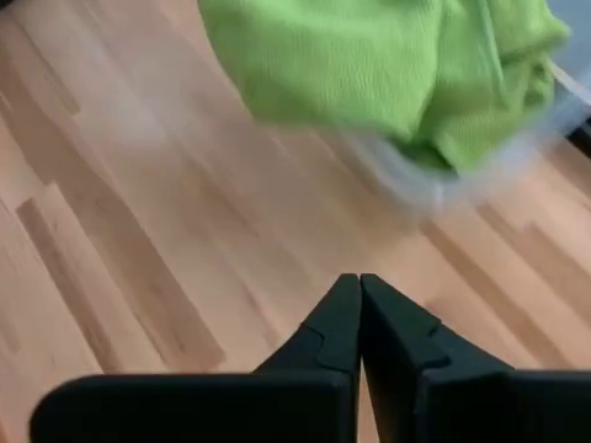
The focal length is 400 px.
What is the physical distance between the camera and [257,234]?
0.33m

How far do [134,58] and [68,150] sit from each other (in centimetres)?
11.0

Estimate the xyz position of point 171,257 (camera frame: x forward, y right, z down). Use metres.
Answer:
(0.343, -0.103, 0.031)

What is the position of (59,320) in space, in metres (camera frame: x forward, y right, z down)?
(0.347, -0.197, 0.083)

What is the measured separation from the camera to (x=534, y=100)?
251 millimetres

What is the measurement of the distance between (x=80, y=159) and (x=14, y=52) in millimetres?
159

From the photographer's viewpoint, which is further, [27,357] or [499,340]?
[27,357]

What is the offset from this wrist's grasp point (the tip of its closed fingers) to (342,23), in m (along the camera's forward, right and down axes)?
(0.078, 0.004, -0.112)

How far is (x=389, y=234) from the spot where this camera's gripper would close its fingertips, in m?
0.21

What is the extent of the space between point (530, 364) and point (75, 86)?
471 millimetres

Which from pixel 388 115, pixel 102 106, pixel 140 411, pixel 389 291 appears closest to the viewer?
pixel 140 411

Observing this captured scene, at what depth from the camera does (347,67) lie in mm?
179

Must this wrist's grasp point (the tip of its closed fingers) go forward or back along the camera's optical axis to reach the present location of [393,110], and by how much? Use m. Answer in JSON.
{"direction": "forward", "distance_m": 0.068}

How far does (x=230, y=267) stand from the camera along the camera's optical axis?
33.1cm

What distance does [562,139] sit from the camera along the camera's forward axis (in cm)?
30.5

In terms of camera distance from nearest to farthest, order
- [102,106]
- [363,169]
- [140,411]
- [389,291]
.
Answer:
1. [140,411]
2. [389,291]
3. [363,169]
4. [102,106]

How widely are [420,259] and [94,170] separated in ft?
0.99

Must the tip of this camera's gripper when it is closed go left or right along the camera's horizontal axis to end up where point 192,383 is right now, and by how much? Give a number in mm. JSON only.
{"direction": "left", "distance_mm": 28}

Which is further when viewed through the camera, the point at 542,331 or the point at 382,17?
the point at 542,331

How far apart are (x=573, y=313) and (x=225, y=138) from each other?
31.1 cm

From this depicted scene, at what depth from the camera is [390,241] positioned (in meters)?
0.31

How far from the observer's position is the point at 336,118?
0.579ft

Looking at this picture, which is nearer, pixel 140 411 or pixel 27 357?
pixel 140 411

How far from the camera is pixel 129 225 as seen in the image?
1.175ft

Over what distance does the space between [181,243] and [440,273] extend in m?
0.21

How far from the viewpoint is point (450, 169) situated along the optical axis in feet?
0.75

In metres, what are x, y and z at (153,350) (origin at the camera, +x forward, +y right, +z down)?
(0.326, -0.113, 0.102)
